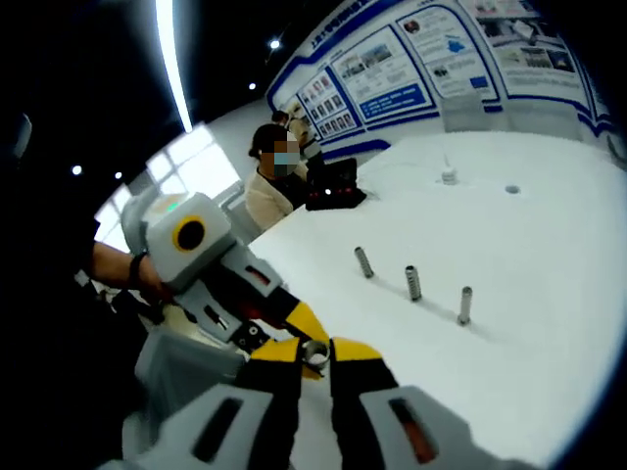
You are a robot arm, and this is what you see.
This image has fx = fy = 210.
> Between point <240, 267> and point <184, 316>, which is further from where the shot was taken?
point <184, 316>
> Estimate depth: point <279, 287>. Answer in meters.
0.156
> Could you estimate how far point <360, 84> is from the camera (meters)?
2.031
